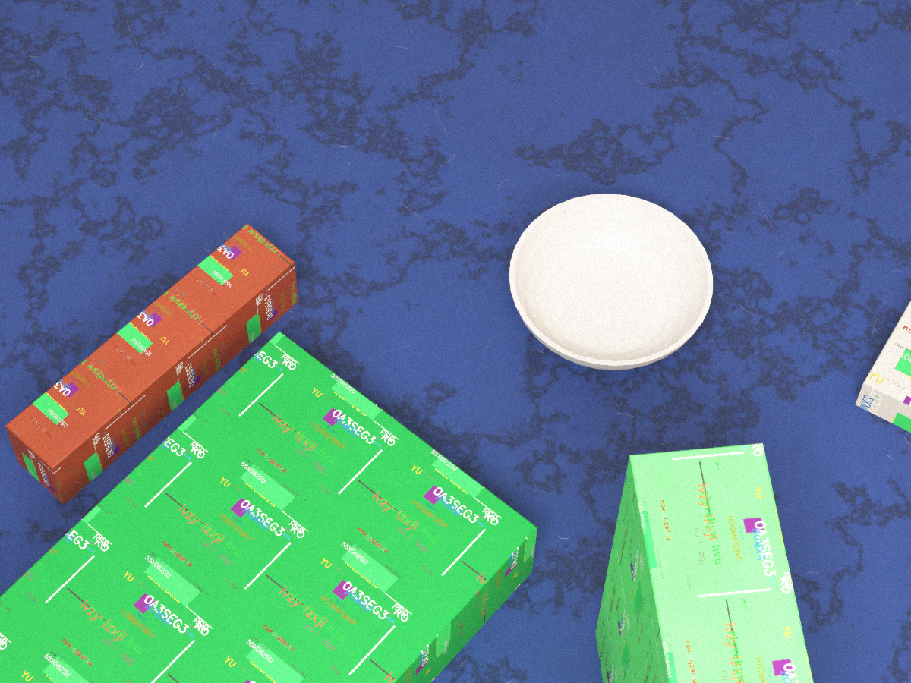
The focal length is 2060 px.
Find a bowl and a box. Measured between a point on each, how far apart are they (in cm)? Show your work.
Bowl: at (610, 281), depth ≈ 121.5 cm
Box: at (153, 363), depth ≈ 113.4 cm
Difference across the image ≈ 26.2 cm
Depth difference = 121.5 − 113.4 = 8.1 cm
Distance = √(difference across the image² + depth difference²) = √(26.2² + 8.1²) = 27.4 cm
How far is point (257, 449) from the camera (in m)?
1.09
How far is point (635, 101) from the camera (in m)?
1.29
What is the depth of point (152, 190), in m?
1.25
